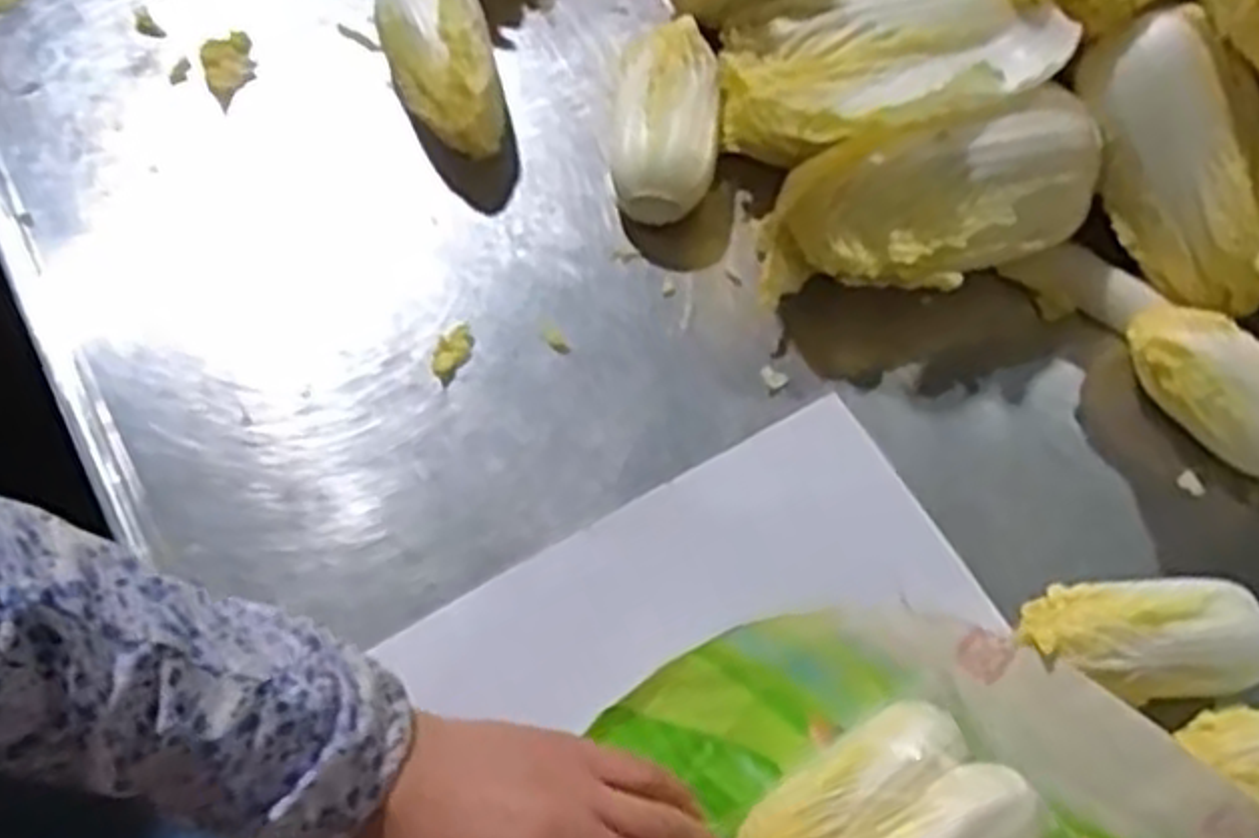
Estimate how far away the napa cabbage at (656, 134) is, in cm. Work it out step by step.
Edge pixels: (667, 20), (665, 227)
Physical span ≈ 10.3 cm
Span in the image = √((667 - 665)² + (227 - 20)²) = 207 px
Focal length ≈ 1230 px
Distance from the camera = focal length · physical span / span in the image = 1230 · 10.3 / 207 = 61.2 cm
